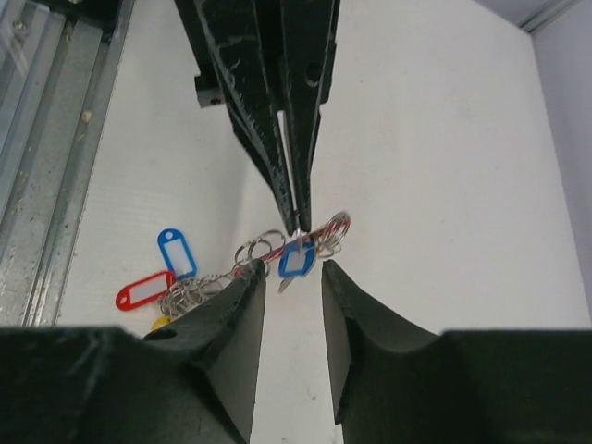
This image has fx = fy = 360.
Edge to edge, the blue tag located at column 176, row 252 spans 2 cm.
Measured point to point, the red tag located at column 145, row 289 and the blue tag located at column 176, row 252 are 4 cm apart.
